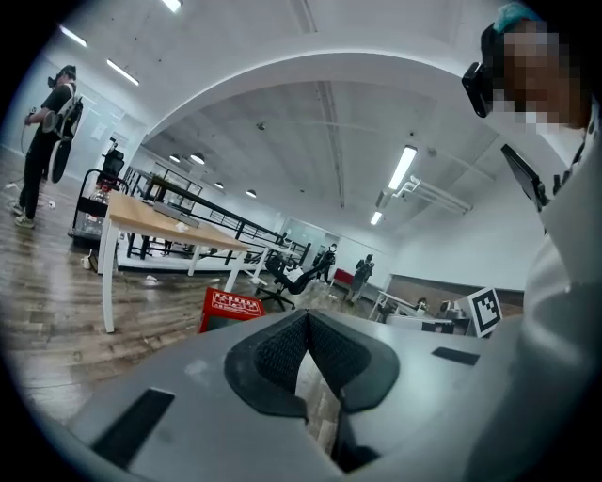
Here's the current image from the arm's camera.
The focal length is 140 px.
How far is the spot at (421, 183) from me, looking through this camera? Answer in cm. The spot at (421, 183) sits about 189.7 cm away.
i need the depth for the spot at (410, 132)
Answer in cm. I'd estimate 169.8 cm.
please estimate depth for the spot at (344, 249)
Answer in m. It's 5.886 m away.
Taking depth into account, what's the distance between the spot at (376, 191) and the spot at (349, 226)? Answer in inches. ~86.0 in
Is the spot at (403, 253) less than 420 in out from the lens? yes
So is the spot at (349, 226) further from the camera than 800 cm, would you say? no
